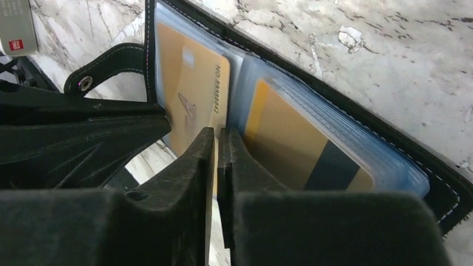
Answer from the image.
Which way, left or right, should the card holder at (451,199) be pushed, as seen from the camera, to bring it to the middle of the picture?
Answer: Left.
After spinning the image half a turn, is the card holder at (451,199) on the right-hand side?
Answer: No.
